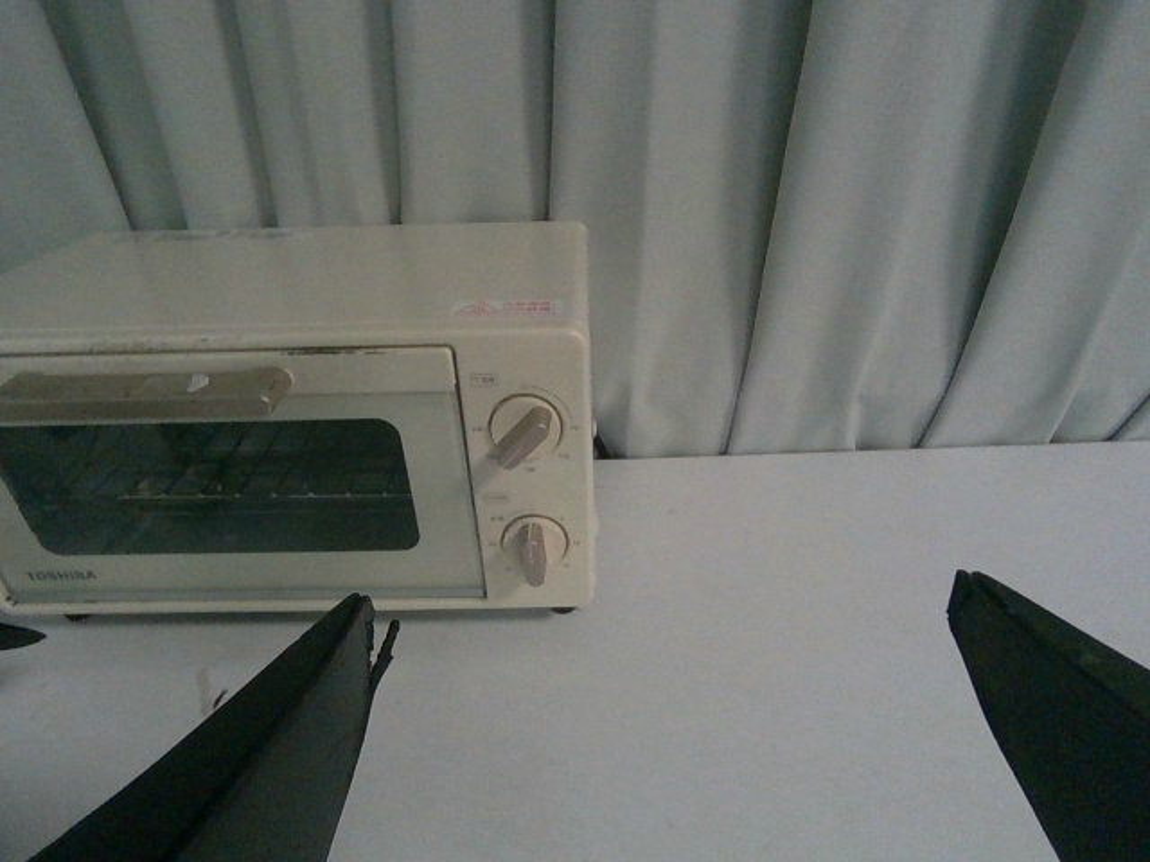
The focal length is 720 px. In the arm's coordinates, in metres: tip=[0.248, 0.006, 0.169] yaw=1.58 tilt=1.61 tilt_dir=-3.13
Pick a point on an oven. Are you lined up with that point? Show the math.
Oven: at (290, 413)
Spot straight below the gripper: below the image
Error right in the image ≈ -0.153 m
Error up in the image ≈ 0.241 m
Image right, in the arm's axes = (cos(yaw), sin(yaw)) = (cos(1.58), sin(1.58)) = (-0.009, 1.000)
Image up, in the arm's axes = (-sin(yaw), cos(yaw)) = (-1.000, -0.009)
Move = error right * image right + error up * image up = -0.153 * (-0.009, 1.000) + 0.241 * (-1.000, -0.009) = (-0.240, -0.155) m
New position = tip + move = (0.248, 0.006) + (-0.240, -0.155) = (0.008, -0.149) m
Length of the move = sqrt((-0.240)^2 + (-0.155)^2) = 0.286 m
Lined up (within 0.02 m)? 0.286 >= 0.02, so no
